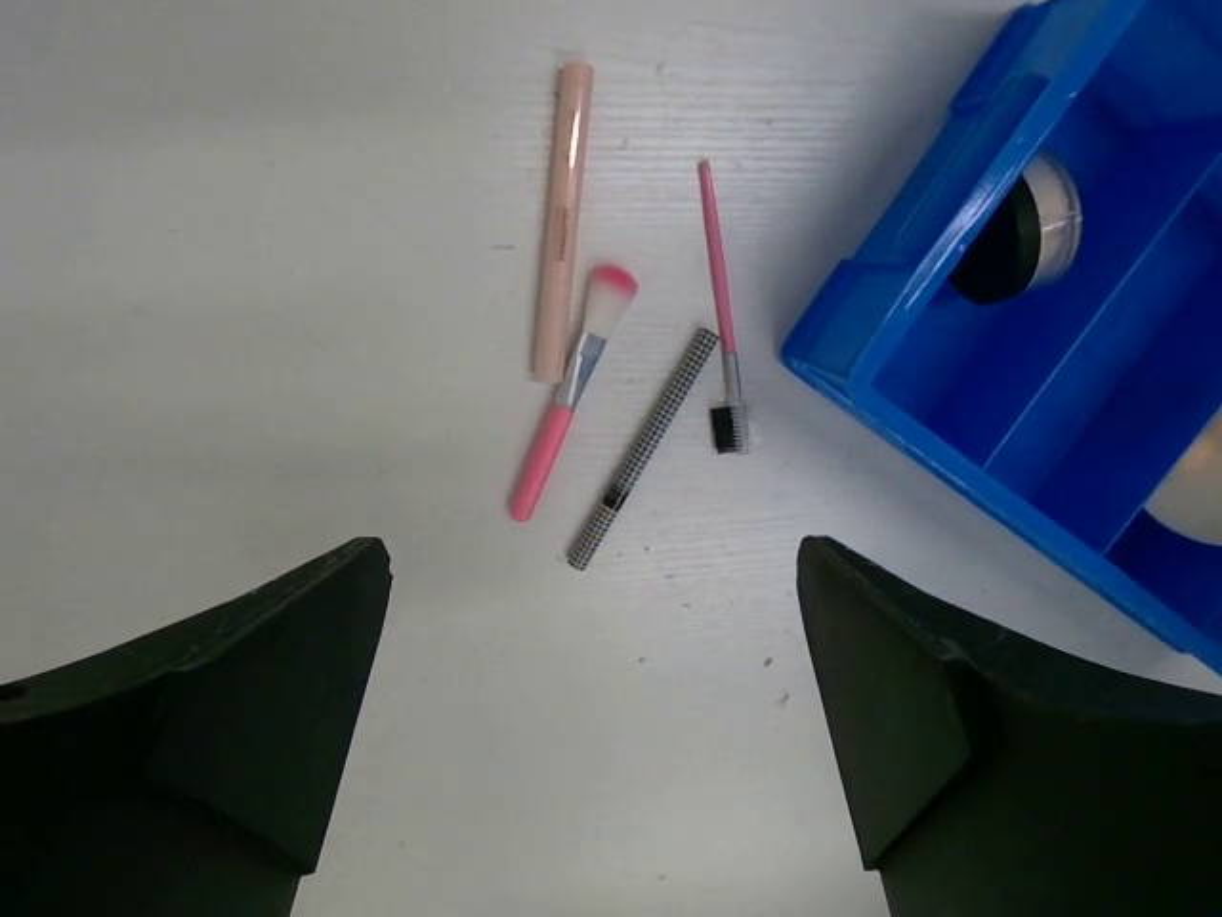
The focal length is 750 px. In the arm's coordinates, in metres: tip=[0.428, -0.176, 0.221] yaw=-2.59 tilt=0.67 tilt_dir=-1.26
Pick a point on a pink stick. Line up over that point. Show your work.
Pink stick: at (707, 170)
Going straight down, the gripper lands at: (524, 401)
Offset right in the image: about 0.082 m
Offset up in the image: about 0.099 m
Image right, in the arm's axes = (cos(yaw), sin(yaw)) = (cos(-2.59), sin(-2.59)) = (-0.852, -0.524)
Image up, in the arm's axes = (-sin(yaw), cos(yaw)) = (0.524, -0.852)
Move = offset right * image right + offset up * image up = 0.082 * (-0.852, -0.524) + 0.099 * (0.524, -0.852) = (-0.018, -0.127) m
Goal = tip + move = (0.428, -0.176) + (-0.018, -0.127) = (0.410, -0.303) m
Length of the move = sqrt((-0.018)^2 + (-0.127)^2) = 0.128 m
Lined up to begin with (within 0.02 m)? 0.128 >= 0.02, so no
